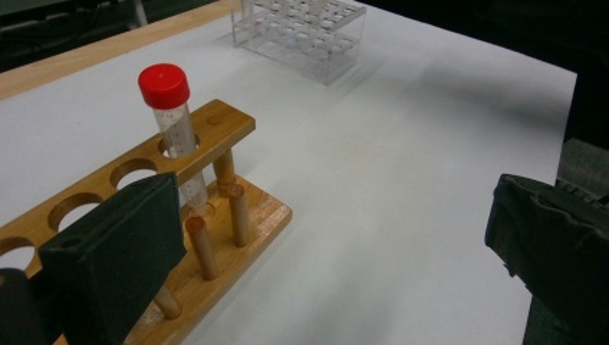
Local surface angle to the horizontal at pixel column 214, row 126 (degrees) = 1
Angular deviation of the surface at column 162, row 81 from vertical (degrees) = 80
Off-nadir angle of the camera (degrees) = 43
